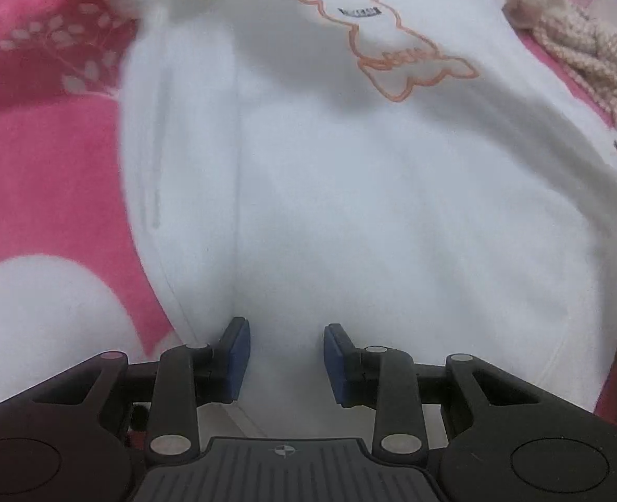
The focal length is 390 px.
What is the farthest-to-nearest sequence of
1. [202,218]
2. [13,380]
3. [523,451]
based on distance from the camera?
[202,218] > [13,380] > [523,451]

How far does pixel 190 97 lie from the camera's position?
0.203 metres

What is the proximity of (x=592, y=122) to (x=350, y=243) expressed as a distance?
42.7 centimetres

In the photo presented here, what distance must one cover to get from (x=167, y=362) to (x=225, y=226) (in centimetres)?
9.1

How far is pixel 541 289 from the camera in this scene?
21.8 centimetres

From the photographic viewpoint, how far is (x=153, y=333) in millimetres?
145

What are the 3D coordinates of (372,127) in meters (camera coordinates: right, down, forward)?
(0.041, -0.078, 0.237)

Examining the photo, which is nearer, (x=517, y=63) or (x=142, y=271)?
(x=142, y=271)

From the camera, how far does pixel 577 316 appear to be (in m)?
0.219

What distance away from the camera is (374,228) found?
0.652 ft

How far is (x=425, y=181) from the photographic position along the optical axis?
227mm

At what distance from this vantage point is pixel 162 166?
179mm

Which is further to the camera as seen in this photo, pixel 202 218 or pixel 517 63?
pixel 517 63

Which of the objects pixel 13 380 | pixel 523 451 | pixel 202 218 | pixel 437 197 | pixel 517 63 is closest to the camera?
pixel 523 451

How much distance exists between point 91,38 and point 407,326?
0.872 feet

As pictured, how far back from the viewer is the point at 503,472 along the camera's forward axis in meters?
0.050

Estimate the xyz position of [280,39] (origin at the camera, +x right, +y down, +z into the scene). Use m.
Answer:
(-0.019, -0.150, 0.247)

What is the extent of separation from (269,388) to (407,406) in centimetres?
8.4

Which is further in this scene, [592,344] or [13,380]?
[592,344]

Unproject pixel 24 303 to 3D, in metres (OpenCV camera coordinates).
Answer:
(-0.120, 0.023, 0.132)

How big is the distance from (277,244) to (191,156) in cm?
6.4

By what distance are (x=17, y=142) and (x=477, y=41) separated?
1.461 ft

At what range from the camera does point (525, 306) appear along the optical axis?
20.7cm
